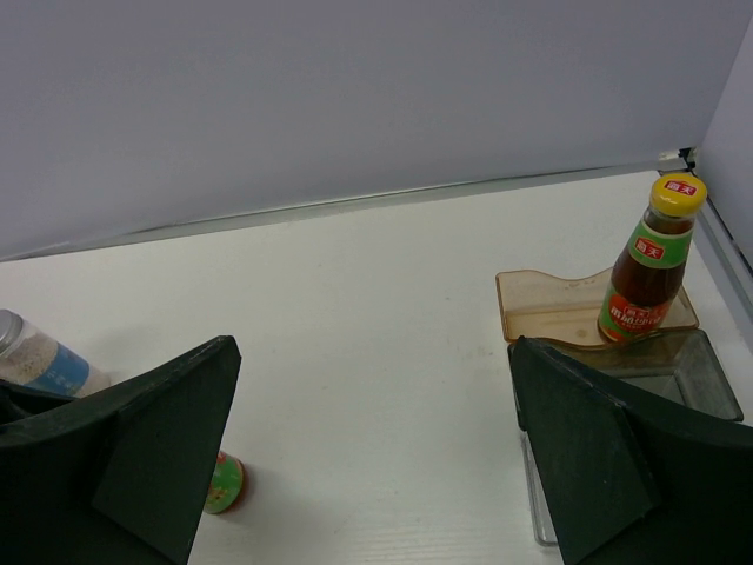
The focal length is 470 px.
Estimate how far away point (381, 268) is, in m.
0.58
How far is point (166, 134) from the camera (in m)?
0.62
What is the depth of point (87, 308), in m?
0.66
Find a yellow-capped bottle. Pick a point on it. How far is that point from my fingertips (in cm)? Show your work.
Where the fingertips would meet: pixel (372, 345), depth ~ 14.9 cm
Yellow-capped bottle: pixel (650, 267), depth ~ 35.2 cm
Forward = object depth - fingertip depth = 35.2 - 14.9 = 20.3 cm
Right of the fingertips ~ 21.2 cm
Down from the fingertips ~ -3.1 cm
Straight-line distance = sqrt(forward**2 + right**2 + down**2) = sqrt(20.3**2 + 21.2**2 + (-3.1)**2) = 29.5 cm
